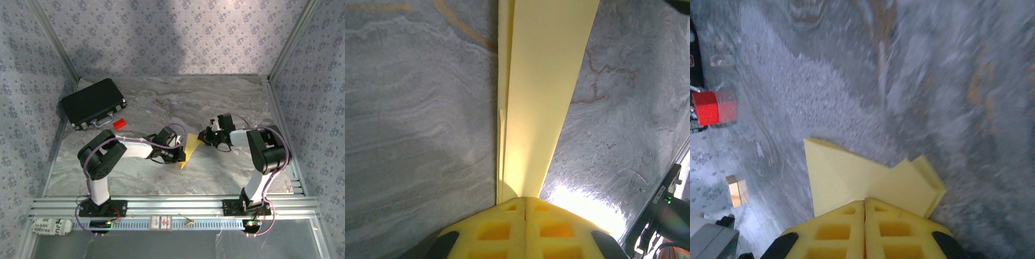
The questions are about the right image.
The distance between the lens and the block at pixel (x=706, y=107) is 35.8 cm.
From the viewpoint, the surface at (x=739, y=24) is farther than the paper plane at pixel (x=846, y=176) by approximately 7.6 cm.
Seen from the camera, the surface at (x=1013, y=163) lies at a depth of 4.9 cm.
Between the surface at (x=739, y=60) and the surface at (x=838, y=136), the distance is 16.1 cm.
